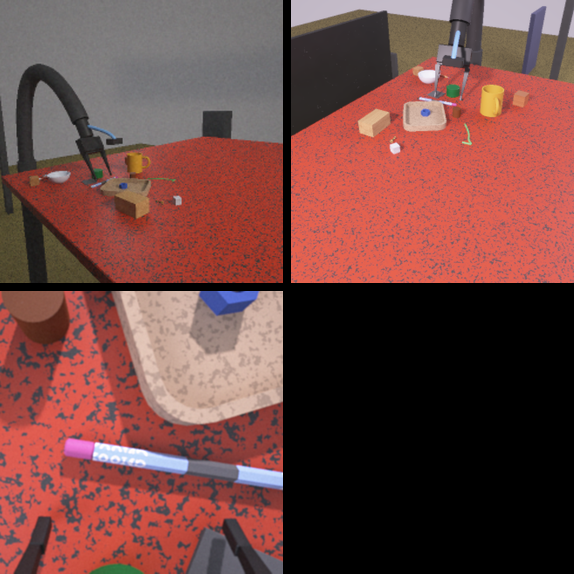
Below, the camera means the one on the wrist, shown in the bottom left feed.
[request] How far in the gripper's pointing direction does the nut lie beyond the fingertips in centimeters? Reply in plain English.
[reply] About 4.5 cm along the axis.
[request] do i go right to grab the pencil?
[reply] Yes.
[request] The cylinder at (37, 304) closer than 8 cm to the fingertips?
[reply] No.
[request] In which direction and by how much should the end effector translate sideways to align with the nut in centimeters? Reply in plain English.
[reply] Probably 4.5 cm right.
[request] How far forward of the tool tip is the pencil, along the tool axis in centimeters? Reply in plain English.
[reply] Close to 1.3 cm.
